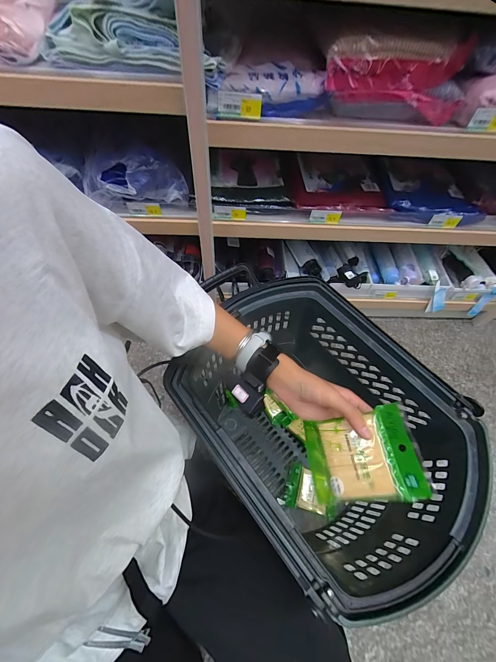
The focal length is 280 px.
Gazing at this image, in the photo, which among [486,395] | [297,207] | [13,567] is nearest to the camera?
[13,567]

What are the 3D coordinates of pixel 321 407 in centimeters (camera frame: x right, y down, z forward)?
(9.7, 10.1, 36.5)

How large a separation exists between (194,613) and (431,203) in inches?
36.56

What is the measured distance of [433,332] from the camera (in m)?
0.965

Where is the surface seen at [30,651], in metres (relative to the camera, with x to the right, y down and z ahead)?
(-0.203, 0.298, 0.258)

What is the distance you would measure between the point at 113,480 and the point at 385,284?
875 mm

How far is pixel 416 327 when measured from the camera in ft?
3.222

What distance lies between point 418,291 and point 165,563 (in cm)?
93.5

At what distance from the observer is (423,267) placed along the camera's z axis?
2.809ft

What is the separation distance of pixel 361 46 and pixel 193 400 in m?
0.652

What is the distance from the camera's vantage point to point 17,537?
0.169 m

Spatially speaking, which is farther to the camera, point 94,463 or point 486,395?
point 486,395

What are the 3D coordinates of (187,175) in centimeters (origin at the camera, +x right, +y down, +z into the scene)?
(-14.3, -36.8, 65.2)

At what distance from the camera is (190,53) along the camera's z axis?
374 mm

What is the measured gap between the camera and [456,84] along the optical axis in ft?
1.692

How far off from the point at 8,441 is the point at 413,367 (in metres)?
0.542

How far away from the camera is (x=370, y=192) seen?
0.727 metres

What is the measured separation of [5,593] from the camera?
0.174 metres

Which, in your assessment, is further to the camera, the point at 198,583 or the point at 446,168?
the point at 446,168

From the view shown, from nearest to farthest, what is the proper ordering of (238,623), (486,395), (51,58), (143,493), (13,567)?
(13,567) < (143,493) < (238,623) < (51,58) < (486,395)

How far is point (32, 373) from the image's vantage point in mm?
154

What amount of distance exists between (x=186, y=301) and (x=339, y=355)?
0.371 meters
